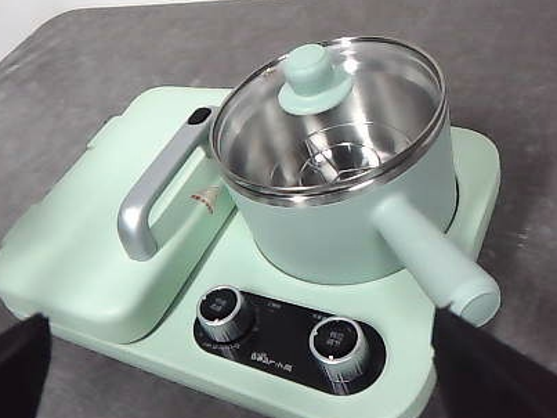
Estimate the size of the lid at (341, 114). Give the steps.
Actual span ~ 14.9 cm
Edge pixels: (219, 160), (443, 76)
Apparent span = sqrt((443 - 219)**2 + (160 - 76)**2) = 239 px
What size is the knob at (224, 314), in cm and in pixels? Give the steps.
Actual span ~ 3.7 cm
Edge pixels: (207, 292), (241, 336)
Apparent span = sqrt((241 - 207)**2 + (336 - 292)**2) = 56 px
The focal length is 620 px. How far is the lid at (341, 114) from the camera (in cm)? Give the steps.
Depth = focal length * actual span / apparent span = 620 * 14.9 / 239 = 38.7 cm
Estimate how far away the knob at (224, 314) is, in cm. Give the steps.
Depth = focal length * actual span / apparent span = 620 * 3.7 / 56 = 41.0 cm
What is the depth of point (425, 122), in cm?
38.5
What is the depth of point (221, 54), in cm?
80.1
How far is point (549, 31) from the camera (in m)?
0.622
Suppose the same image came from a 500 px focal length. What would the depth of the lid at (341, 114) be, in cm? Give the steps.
Depth = focal length * actual span / apparent span = 500 * 14.9 / 239 = 31.2 cm
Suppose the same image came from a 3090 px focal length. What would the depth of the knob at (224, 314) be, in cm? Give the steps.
Depth = focal length * actual span / apparent span = 3090 * 3.7 / 56 = 204.2 cm
